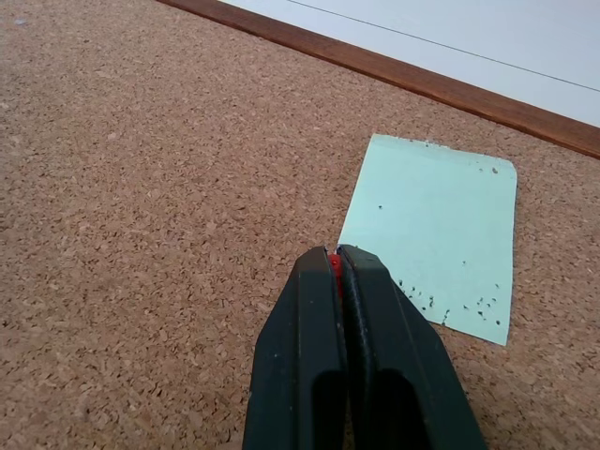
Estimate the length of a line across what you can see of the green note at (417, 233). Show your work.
Physical span ≈ 5.2 cm
Edge pixels: (345, 217), (512, 254)
Span in pixels = sqrt((512 - 345)^2 + (254 - 217)^2) = 171 px
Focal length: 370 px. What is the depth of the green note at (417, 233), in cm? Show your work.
Depth = focal length * physical span / span in pixels = 370 * 5.2 / 171 = 11.3 cm
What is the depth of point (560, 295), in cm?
10.5
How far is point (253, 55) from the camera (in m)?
0.180
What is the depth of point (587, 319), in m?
0.101
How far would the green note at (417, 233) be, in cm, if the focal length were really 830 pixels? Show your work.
Depth = focal length * physical span / span in pixels = 830 * 5.2 / 171 = 25.2 cm
